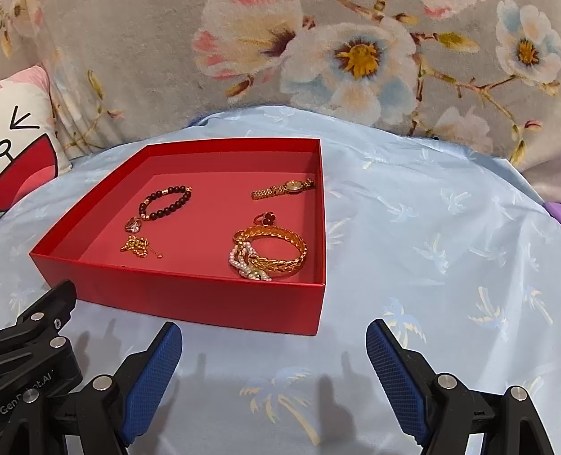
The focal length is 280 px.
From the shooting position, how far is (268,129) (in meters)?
0.411

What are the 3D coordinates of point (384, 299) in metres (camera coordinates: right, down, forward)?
(0.079, 0.054, 0.196)

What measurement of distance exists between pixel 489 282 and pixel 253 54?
432mm

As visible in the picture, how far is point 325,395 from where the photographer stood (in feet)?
0.439

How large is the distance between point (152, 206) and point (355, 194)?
0.242 metres

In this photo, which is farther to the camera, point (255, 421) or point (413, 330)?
point (413, 330)

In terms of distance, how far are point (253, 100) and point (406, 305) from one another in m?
0.394

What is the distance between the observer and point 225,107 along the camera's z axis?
45.0 centimetres

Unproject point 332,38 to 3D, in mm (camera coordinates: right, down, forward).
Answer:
(79, -286, 343)

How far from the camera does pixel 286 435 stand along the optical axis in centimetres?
11.4

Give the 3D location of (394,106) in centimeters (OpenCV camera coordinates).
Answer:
(18.9, -20.5, 40.7)

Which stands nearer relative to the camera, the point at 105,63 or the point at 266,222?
the point at 266,222

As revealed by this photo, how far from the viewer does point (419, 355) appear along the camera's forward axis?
7.9 centimetres

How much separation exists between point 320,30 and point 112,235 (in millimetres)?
394

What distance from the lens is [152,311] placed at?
0.577 feet

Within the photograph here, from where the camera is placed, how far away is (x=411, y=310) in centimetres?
18.5

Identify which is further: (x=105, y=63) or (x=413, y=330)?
(x=105, y=63)

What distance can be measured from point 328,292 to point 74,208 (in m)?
0.255

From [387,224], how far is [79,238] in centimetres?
32.2

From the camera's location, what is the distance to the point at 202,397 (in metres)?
0.131

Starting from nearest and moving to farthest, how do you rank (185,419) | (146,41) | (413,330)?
1. (185,419)
2. (413,330)
3. (146,41)

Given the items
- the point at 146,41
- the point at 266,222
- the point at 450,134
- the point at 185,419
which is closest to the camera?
the point at 185,419

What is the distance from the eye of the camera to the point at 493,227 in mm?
272
